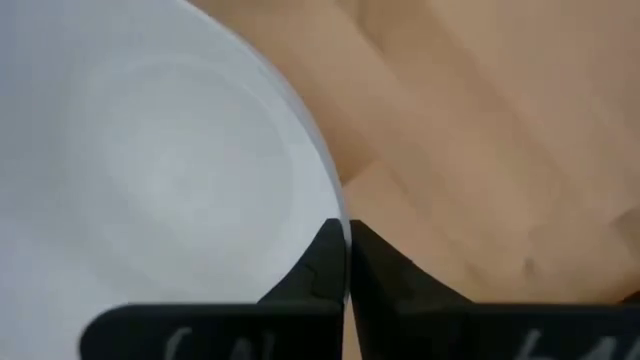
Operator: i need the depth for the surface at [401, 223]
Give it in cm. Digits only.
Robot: 24.4
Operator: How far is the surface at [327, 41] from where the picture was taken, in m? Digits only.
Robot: 0.242
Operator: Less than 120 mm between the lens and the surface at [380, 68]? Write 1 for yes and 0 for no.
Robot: 0
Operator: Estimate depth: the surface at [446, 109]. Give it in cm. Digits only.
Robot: 23.2
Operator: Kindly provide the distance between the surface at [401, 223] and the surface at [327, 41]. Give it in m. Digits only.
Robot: 0.147
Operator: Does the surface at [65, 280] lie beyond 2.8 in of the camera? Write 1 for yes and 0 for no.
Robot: 1
